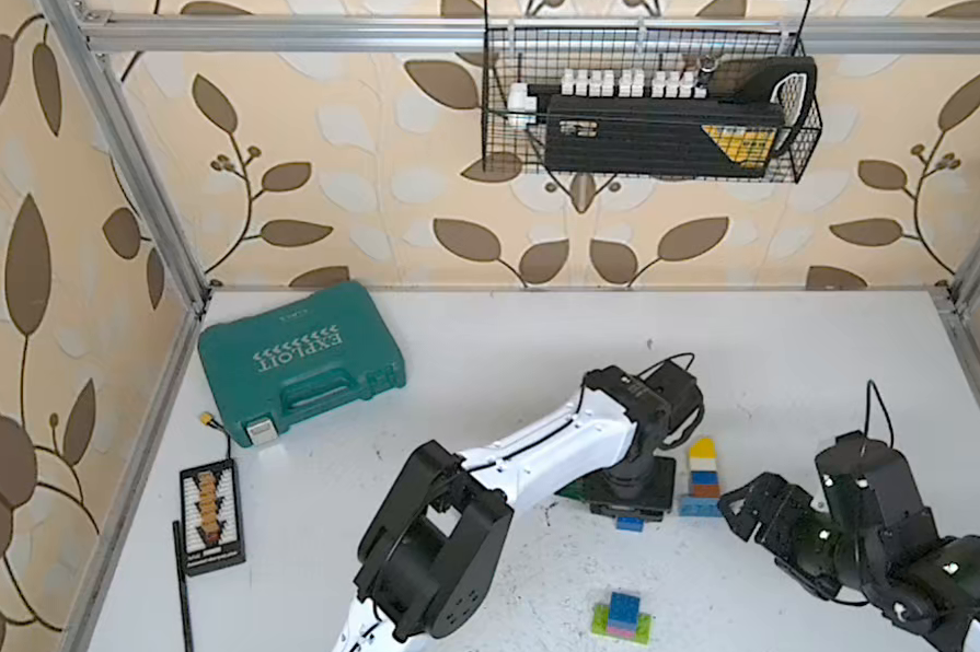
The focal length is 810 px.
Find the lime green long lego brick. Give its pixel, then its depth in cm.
(644, 635), 89.4 cm
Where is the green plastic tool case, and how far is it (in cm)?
(278, 371), 107.3 cm
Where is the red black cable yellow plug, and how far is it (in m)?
(229, 455), 1.036 m
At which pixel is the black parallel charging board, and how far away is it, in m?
(217, 517), 0.970 m
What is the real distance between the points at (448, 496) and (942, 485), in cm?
69.9
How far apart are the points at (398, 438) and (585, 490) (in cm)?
29.3
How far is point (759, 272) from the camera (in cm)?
124.0
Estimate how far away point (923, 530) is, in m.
0.617
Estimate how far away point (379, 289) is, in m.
1.259
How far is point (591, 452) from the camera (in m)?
0.695
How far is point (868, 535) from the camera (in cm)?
60.9
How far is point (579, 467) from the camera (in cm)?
69.2
